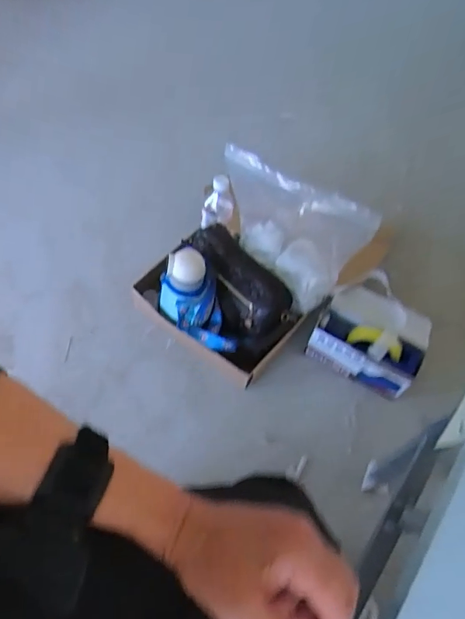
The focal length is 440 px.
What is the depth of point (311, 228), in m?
0.789
